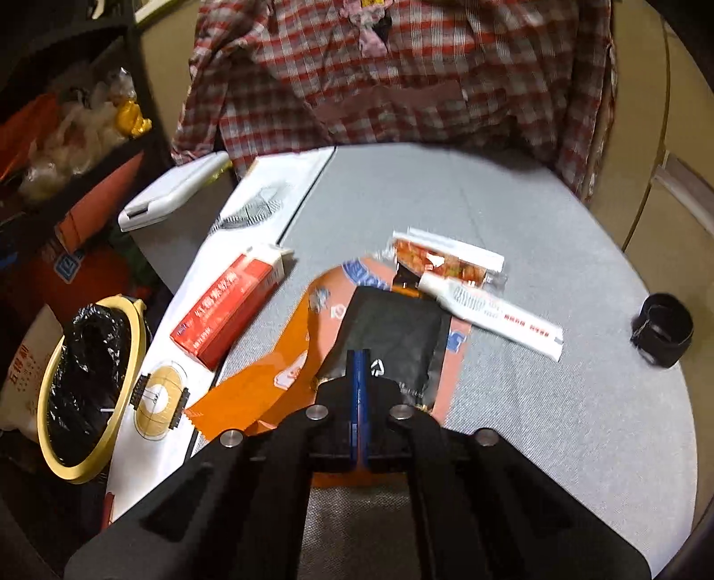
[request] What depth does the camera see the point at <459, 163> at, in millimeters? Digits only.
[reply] 363
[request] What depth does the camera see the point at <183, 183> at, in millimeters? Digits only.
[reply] 382
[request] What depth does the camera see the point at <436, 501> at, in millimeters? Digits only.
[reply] 46
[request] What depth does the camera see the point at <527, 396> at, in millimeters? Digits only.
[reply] 133
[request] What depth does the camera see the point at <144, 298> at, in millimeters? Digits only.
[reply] 537
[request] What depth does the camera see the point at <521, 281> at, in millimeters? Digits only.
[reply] 194
